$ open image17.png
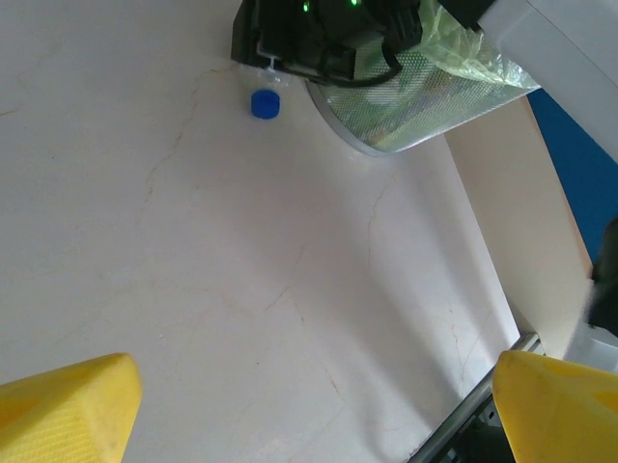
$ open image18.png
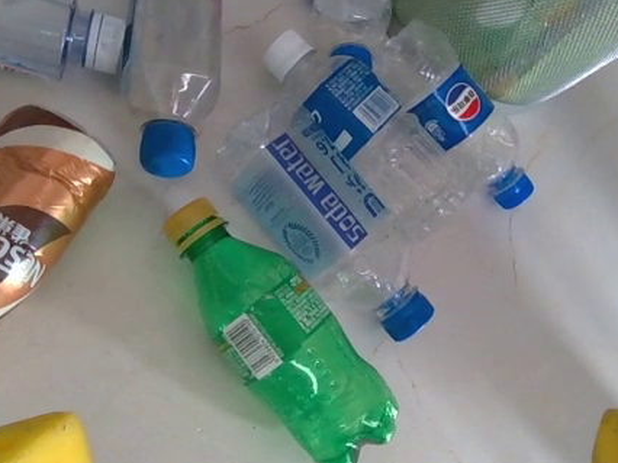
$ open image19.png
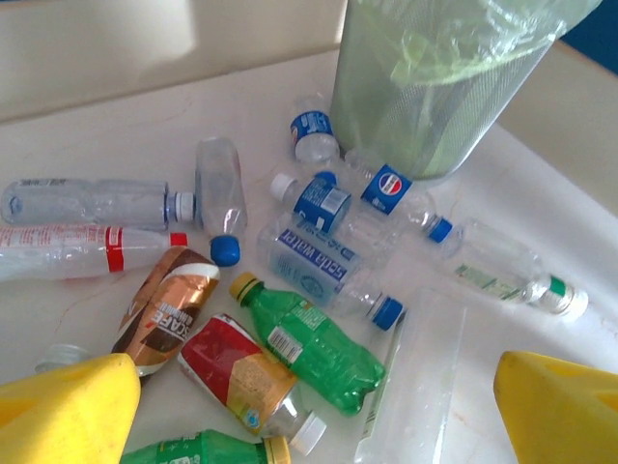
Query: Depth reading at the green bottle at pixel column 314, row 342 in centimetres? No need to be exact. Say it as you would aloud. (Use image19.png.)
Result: thirty-two centimetres
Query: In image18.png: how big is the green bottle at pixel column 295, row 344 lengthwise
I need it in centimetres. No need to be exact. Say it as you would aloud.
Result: fourteen centimetres
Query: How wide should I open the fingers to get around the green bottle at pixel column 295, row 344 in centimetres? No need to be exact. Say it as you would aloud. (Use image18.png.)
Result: six centimetres
